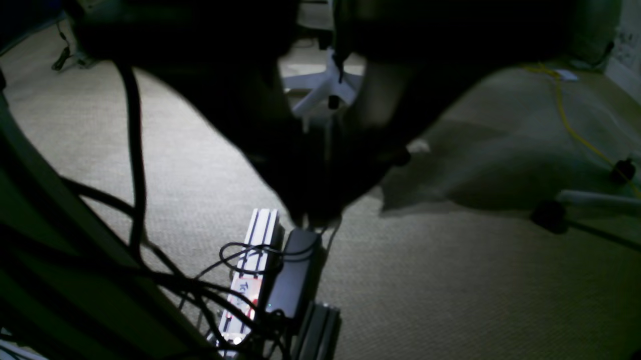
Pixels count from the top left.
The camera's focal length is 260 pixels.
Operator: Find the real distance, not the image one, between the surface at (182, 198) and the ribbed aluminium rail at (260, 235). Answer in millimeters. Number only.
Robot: 309
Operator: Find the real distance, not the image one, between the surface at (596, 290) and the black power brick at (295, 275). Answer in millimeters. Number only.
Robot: 707
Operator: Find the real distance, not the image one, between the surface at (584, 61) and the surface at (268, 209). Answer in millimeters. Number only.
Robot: 2044
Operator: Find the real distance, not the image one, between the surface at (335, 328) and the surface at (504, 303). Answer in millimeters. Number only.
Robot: 377
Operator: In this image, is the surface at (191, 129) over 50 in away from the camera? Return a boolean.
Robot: false
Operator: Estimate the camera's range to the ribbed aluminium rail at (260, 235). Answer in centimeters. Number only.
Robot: 63.9
